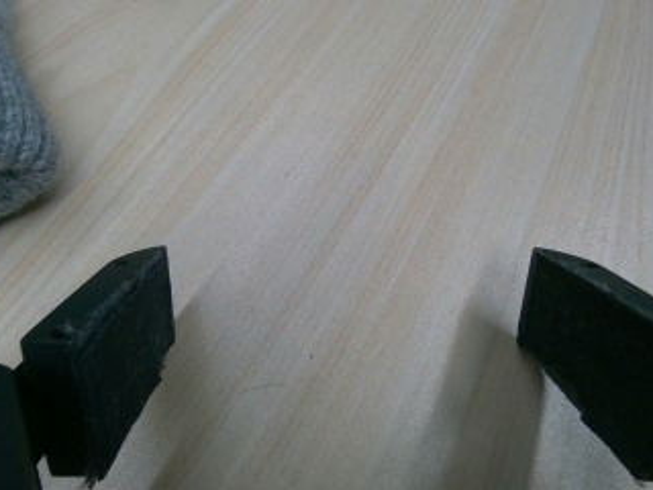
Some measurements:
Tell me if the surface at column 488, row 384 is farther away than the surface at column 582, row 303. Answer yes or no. yes
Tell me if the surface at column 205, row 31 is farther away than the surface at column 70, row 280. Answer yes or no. yes
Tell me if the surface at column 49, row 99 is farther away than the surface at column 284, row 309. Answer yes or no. yes
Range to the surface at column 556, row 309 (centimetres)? The depth is 8.3 centimeters.
